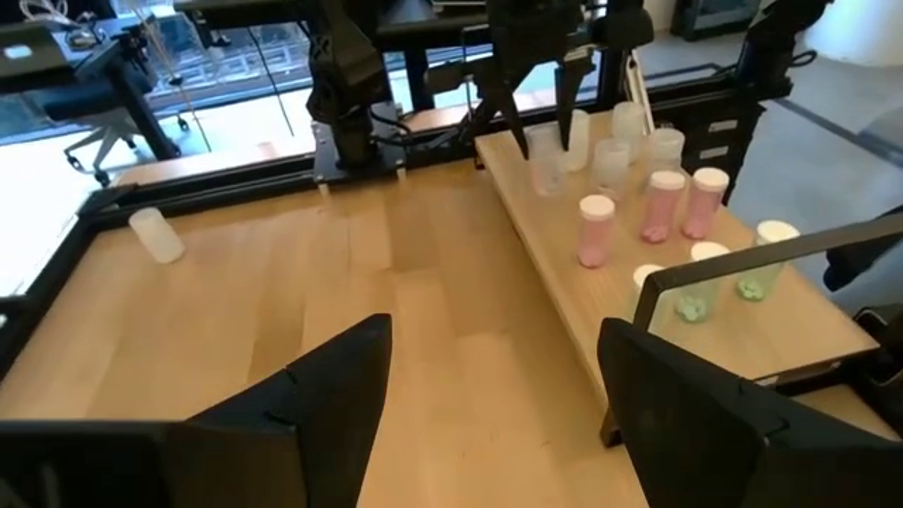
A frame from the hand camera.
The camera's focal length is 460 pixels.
Which side border of the image, left or right, has more space between it and the small round bottle at x=597, y=205?
Answer:
left
A stop to keep the small round bottle at x=597, y=205 from being dragged toward the gripper should go on which side of the small round bottle at x=597, y=205, left or right, in the camera's view?
Answer:
left
